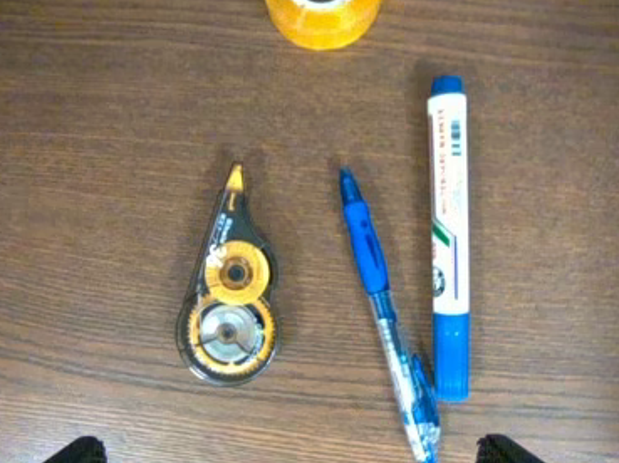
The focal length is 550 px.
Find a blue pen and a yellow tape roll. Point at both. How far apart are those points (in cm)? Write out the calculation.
Blue pen: at (415, 395), depth ~ 24.4 cm
Yellow tape roll: at (321, 26), depth ~ 23.4 cm
Offset across the image ~ 16.7 cm
Depth offset = 24.4 - 23.4 = 1.0 cm
Total distance = sqrt(offset across the image**2 + depth offset**2) = sqrt(16.7**2 + 1.0**2) = 16.7 cm
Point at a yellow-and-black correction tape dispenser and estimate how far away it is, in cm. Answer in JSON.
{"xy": [227, 327], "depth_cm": 24.7}
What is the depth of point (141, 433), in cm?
26.7
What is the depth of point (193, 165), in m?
0.26
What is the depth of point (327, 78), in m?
0.25
